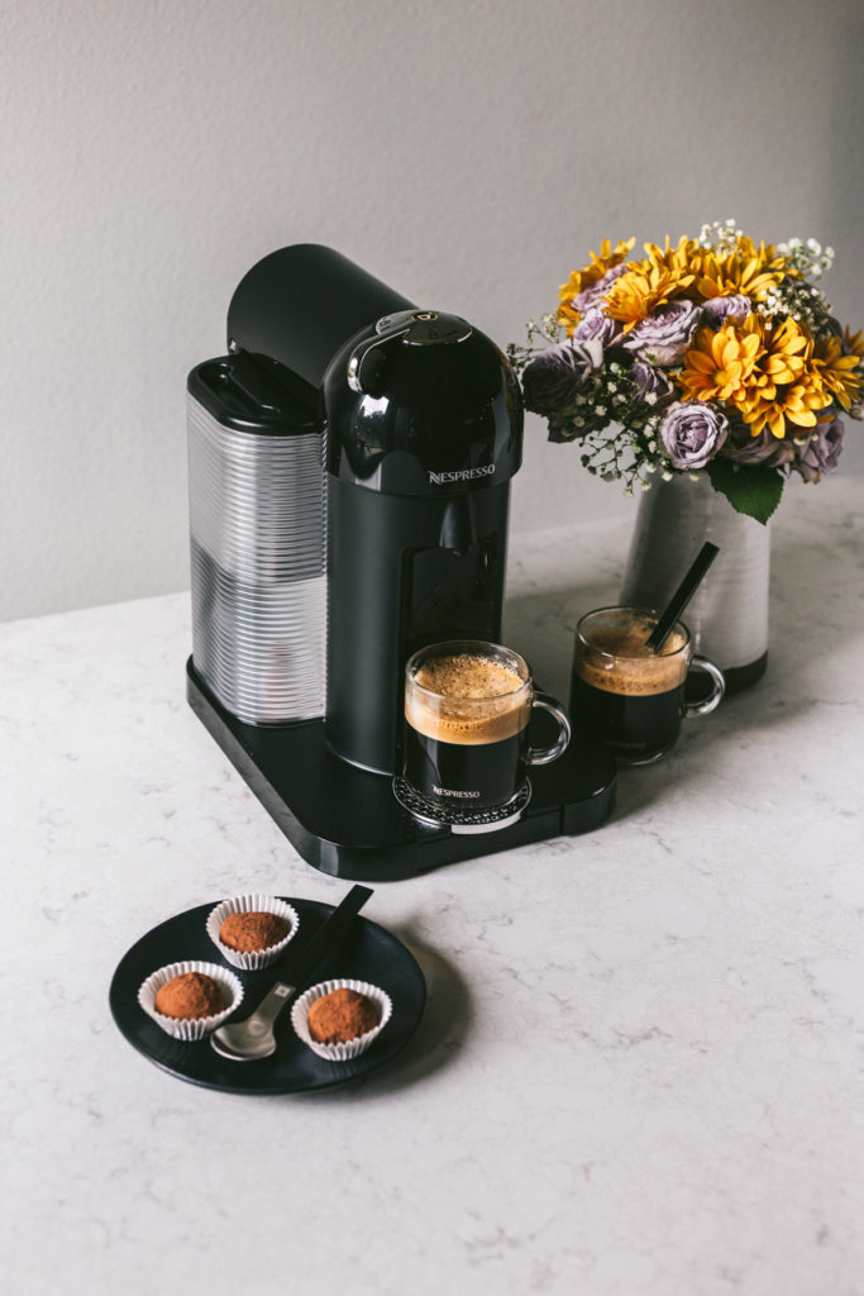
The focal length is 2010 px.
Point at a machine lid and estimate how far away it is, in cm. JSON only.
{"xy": [423, 409], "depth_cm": 125.0}
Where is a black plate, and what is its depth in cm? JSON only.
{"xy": [290, 1051], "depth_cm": 117.1}
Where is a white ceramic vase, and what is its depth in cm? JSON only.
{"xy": [725, 581], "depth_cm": 151.5}
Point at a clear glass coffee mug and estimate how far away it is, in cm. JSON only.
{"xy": [472, 733], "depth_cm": 129.2}
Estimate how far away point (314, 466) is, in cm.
135.2
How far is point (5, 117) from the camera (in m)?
1.495
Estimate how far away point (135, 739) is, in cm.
147.4
